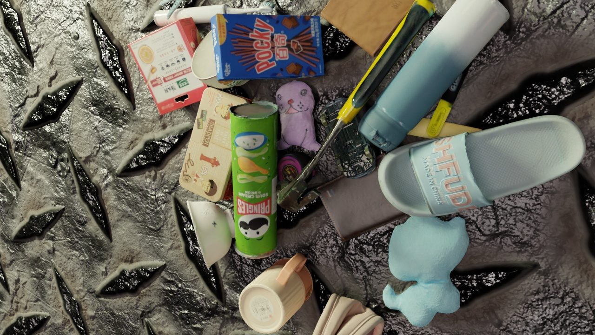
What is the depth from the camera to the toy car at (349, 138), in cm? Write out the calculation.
Edges: (331, 101), (363, 176)
Actual size across the view: about 11.9 cm
Apparent size = sqrt((363 - 331)^2 + (176 - 101)^2) = 82 px
Focal length: about 430 px
Distance from the camera = focal length * actual size / apparent size = 430 * 11.9 / 82 = 62.4 cm
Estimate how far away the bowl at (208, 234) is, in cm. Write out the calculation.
Edges: (187, 200), (208, 268)
Actual size across the view: about 11.9 cm
Apparent size = sqrt((208 - 187)^2 + (268 - 200)^2) = 71 px
Distance from the camera = focal length * actual size / apparent size = 430 * 11.9 / 71 = 72.1 cm
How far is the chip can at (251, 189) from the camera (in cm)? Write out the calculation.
Edges: (254, 102), (254, 258)
Actual size across the view: about 23.6 cm
Apparent size = 258 - 102 = 156 px
Distance from the camera = focal length * actual size / apparent size = 430 * 23.6 / 156 = 65.1 cm
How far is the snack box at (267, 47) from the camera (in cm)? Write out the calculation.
Edges: (213, 48), (322, 43)
Actual size across the view: about 15.2 cm
Apparent size = sqrt((322 - 213)^2 + (48 - 43)^2) = 109 px
Distance from the camera = focal length * actual size / apparent size = 430 * 15.2 / 109 = 60.0 cm
